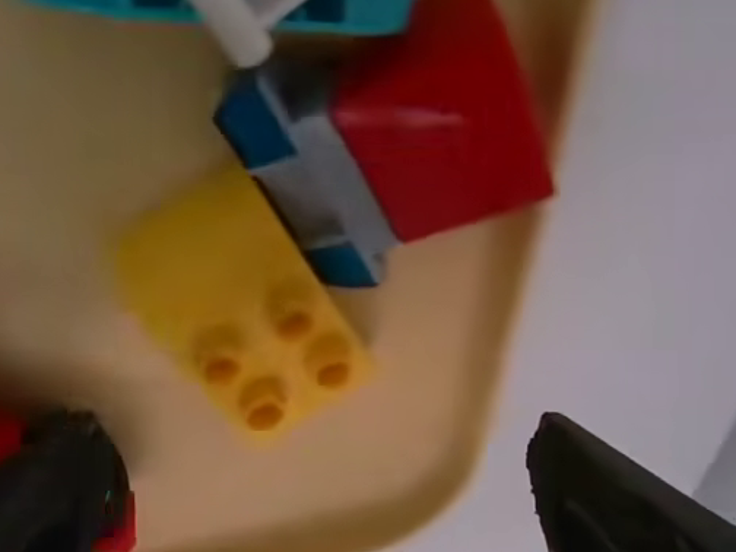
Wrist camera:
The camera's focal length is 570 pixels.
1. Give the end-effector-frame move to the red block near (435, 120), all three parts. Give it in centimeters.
1.9 cm right, 4.9 cm up, 2.2 cm forward
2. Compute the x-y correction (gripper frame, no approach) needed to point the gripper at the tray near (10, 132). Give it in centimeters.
5.3 cm left, 4.6 cm up
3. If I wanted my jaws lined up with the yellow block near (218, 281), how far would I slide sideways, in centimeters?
1.8 cm left
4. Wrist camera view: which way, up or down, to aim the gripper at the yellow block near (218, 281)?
Up
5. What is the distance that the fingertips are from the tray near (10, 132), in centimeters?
7.6 cm
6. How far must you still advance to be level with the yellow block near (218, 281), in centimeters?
2.3 cm
